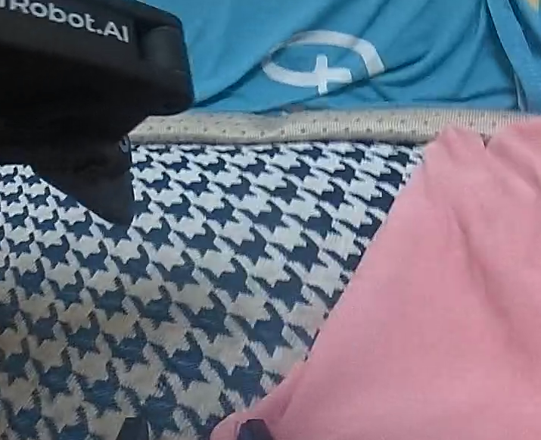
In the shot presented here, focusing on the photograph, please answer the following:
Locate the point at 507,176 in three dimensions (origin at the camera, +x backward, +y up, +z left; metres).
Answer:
(-0.243, 0.023, -0.109)

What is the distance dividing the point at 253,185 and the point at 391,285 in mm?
116

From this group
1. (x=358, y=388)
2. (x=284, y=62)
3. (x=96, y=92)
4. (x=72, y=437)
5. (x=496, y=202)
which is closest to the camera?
(x=96, y=92)

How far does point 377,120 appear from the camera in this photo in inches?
12.39

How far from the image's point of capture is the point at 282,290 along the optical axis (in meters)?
0.220

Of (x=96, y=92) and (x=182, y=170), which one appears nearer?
(x=96, y=92)

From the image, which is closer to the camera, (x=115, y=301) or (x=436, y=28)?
(x=115, y=301)

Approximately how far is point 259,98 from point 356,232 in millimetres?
148

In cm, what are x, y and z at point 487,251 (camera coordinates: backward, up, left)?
(-20.2, -0.9, -8.2)

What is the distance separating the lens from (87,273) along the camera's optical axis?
25.0cm

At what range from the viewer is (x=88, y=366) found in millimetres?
203

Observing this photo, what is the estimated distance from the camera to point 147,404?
0.604ft

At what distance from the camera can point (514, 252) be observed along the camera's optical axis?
0.660 ft

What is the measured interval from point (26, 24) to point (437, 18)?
27.8 cm

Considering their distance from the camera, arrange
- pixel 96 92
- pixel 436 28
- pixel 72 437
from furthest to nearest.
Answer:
pixel 436 28 > pixel 72 437 > pixel 96 92

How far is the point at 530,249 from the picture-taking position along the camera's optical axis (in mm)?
203

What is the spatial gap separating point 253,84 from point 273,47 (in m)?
0.029

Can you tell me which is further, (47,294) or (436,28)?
(436,28)

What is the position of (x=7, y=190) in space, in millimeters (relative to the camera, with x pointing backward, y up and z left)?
(-335, 23, 167)

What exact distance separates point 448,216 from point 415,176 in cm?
3.1

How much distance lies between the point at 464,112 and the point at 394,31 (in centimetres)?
6.1

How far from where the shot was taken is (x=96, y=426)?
0.178m

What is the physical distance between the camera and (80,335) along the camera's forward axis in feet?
0.715
